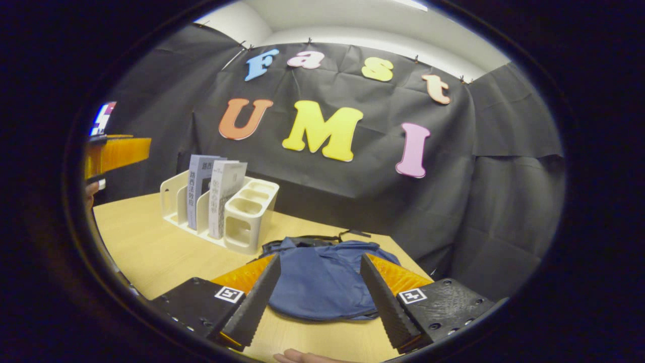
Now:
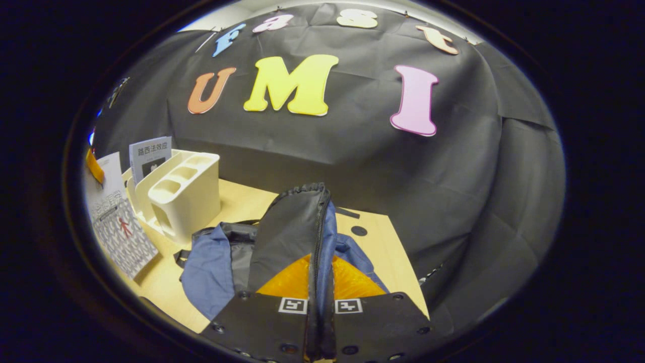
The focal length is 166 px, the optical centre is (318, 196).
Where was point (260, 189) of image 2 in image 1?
[290, 215]
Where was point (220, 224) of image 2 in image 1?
[287, 237]
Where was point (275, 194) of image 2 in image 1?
[304, 220]
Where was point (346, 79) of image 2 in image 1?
[366, 132]
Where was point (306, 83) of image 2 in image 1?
[338, 134]
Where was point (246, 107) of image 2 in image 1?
[284, 144]
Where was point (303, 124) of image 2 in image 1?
[333, 166]
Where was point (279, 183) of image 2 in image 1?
[309, 211]
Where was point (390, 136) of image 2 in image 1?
[394, 178]
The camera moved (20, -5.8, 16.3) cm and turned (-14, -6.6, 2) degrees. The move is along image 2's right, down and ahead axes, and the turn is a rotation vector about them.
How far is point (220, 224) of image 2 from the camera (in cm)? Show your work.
Match in image 1: (287, 237)
Lens distortion: too large to triangulate
Estimated depth ~ 34.3 cm
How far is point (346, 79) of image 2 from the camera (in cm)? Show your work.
Match in image 1: (366, 132)
Lens distortion: too large to triangulate
Estimated depth ~ 43.1 cm
